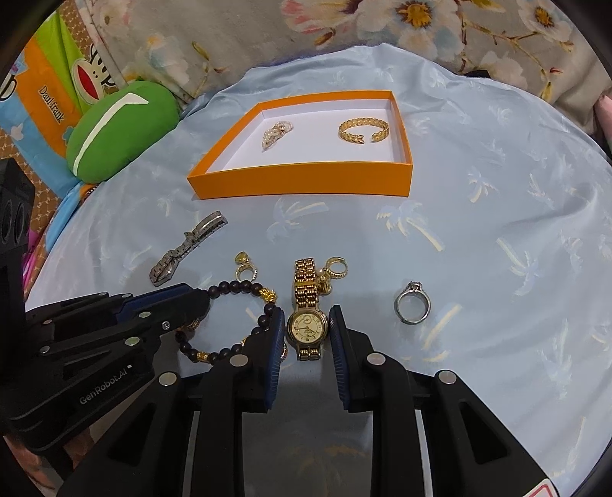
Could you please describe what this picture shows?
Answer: The picture shows a black gripper positioned at a gold wristwatch, surrounded by rings, a dark beaded bracelet and other jewellery on a light blue patterned cloth, with an orange-edged box holding two more pieces behind them.
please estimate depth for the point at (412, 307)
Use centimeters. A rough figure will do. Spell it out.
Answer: Twelve centimetres.
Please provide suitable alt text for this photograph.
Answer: A black gripper reaches toward a gold watch among assorted jewellery on pale blue fabric, with an open orange-edged box behind.
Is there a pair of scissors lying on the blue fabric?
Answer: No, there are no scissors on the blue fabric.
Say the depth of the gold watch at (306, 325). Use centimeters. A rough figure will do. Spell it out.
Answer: Twelve centimetres.
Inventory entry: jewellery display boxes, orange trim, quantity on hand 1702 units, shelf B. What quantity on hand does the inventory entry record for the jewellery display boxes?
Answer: The inventory entry records a quantity of 1702 units on hand.
